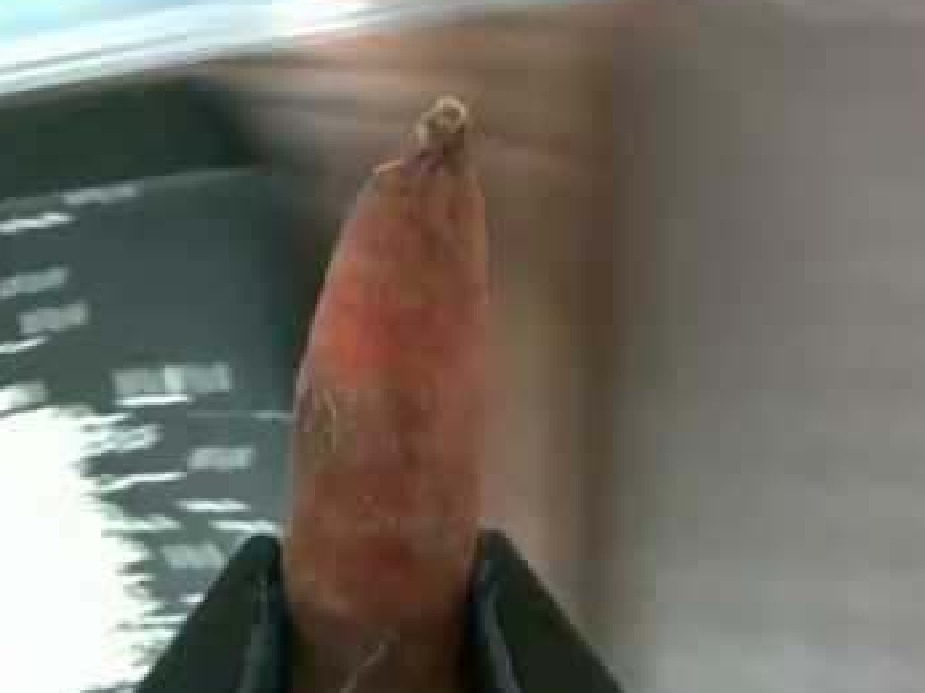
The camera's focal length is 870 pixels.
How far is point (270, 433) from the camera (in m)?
0.210
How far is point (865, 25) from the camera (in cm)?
20.7
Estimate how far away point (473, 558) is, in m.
0.082
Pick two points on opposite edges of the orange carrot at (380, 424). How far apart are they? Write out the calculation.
Real size ≈ 1.8 cm
Edge pixels: (293, 422), (477, 428)
Apparent size = √((477 - 293)² + (428 - 422)²) = 184 px
